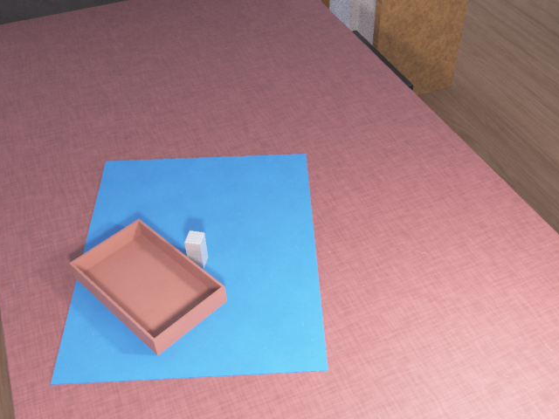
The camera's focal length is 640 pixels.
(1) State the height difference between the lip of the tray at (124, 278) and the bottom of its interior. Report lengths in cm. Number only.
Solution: 4
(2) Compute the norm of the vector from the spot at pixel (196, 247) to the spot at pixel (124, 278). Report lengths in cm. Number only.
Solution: 15
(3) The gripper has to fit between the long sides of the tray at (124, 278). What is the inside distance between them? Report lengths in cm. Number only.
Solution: 14
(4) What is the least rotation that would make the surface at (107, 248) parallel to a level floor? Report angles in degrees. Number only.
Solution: 90
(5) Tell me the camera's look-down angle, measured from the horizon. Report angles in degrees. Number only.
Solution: 44
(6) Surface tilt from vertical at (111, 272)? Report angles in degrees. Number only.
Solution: 90
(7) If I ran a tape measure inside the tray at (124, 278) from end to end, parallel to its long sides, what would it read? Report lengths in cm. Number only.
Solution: 23
